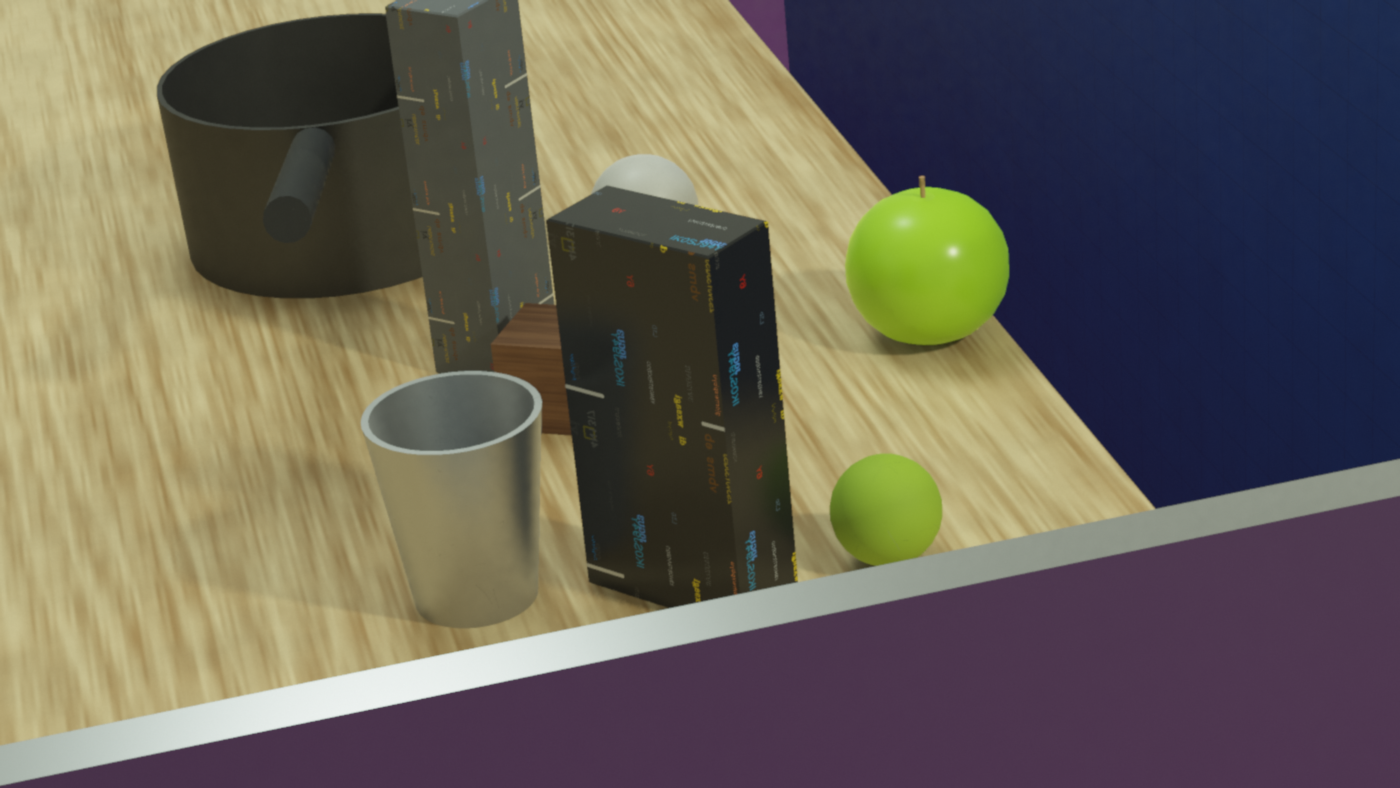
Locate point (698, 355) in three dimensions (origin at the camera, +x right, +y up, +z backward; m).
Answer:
(-0.001, 0.015, -1.186)

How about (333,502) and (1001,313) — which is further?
(1001,313)

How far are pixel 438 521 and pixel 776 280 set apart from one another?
361 mm

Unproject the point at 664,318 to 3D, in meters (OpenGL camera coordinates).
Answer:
(-0.014, 0.030, -1.190)

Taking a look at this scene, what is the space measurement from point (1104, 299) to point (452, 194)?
0.99m

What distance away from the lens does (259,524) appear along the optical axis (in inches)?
53.38

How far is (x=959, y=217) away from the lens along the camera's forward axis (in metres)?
1.43

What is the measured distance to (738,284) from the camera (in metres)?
1.18

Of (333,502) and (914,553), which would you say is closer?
(914,553)

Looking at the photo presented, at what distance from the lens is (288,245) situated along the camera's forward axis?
1.56 m

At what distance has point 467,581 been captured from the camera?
1.25 metres

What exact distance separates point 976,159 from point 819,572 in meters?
1.34

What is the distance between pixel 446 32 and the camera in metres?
1.38

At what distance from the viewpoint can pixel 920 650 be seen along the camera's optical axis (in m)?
0.86

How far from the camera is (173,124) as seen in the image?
61.60 inches

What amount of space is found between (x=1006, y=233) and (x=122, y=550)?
1.30 m
